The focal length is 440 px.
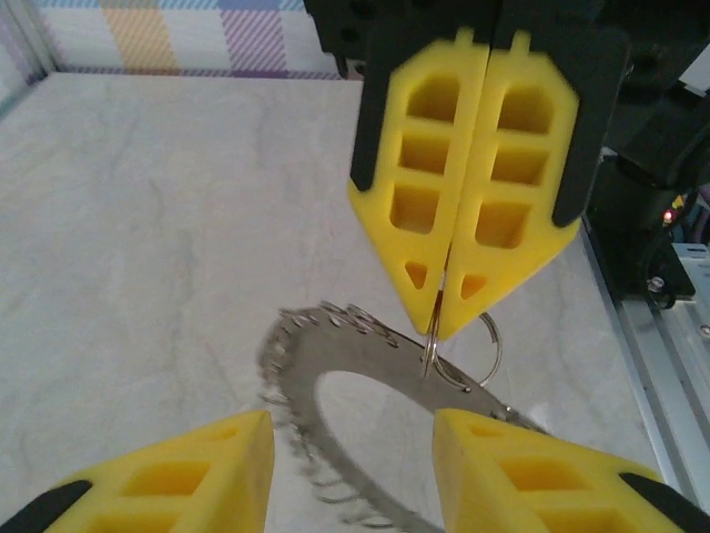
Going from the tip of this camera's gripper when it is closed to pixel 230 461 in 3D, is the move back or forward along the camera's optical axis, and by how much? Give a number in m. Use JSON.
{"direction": "back", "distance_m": 0.024}

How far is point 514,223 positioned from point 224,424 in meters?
0.074

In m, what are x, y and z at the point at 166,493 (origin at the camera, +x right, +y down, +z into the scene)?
(-0.031, 0.039, 0.074)

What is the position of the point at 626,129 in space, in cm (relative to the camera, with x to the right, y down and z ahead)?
(8.5, -4.2, 13.2)

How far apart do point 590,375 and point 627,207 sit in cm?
16.4

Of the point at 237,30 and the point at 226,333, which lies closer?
the point at 226,333

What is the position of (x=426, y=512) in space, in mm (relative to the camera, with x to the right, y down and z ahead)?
(50, 158, 279)

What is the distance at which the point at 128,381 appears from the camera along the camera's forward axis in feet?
1.111

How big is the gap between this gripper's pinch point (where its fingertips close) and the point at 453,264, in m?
0.042

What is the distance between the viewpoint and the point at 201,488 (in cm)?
6.3

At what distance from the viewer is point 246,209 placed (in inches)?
18.12

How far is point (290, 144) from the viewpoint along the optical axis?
1.747 feet

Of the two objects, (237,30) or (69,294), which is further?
(237,30)

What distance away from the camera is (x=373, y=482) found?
0.291 m

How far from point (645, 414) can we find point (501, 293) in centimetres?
30.7

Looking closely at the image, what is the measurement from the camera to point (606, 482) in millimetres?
62

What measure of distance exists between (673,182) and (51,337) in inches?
20.94

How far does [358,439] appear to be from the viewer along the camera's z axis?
0.309 meters

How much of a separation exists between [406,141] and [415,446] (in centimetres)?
26.2

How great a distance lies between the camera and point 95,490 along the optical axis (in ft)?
0.204

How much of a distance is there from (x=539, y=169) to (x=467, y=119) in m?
0.019

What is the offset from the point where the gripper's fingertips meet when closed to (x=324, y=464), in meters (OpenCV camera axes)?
(-0.017, 0.100, 0.206)

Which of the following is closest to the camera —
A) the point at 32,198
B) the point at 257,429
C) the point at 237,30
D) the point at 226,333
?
the point at 257,429

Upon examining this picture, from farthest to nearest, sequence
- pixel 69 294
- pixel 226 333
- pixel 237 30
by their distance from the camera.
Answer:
pixel 237 30
pixel 69 294
pixel 226 333

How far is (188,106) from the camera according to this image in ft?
1.941

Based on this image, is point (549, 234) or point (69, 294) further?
point (69, 294)

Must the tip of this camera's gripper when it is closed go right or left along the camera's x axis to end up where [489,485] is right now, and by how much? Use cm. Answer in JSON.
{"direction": "right", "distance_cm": 1.9}
